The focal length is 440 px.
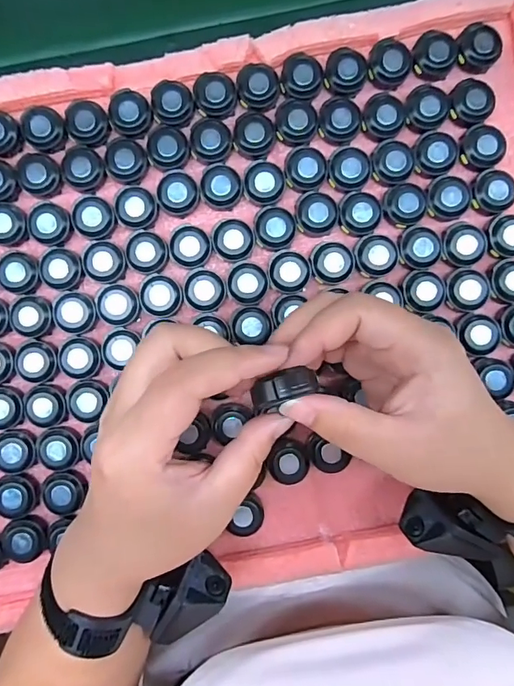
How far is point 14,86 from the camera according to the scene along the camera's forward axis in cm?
29.6

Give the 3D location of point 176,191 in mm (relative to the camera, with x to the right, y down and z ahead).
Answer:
(-56, -104, 299)

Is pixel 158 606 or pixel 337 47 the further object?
pixel 337 47

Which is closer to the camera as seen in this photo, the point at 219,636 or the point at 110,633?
the point at 110,633

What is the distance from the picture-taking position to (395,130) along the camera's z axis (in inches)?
12.21

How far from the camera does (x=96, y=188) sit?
307mm

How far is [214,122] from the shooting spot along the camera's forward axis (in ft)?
1.010

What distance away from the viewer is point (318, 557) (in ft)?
1.012

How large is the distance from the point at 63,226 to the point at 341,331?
0.216 metres

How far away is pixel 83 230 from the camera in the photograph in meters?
0.300

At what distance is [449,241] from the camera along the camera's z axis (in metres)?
0.309

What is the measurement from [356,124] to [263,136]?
0.065m

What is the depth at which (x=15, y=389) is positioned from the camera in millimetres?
308

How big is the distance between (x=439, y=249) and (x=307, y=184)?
3.99 inches

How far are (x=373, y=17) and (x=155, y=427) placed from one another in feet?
1.037

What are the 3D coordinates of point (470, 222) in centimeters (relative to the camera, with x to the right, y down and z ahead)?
(15.1, -8.6, 32.1)

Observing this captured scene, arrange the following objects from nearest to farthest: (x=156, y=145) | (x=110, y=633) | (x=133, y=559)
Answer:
(x=133, y=559)
(x=110, y=633)
(x=156, y=145)

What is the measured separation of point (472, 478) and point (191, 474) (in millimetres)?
122

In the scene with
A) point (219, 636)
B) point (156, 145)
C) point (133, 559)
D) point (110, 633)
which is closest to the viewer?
point (133, 559)

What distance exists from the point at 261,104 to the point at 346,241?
112 millimetres

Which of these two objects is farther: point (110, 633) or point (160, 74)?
point (160, 74)

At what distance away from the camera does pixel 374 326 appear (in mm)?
186

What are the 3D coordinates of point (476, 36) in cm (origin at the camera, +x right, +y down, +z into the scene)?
(15.1, -21.1, 30.7)
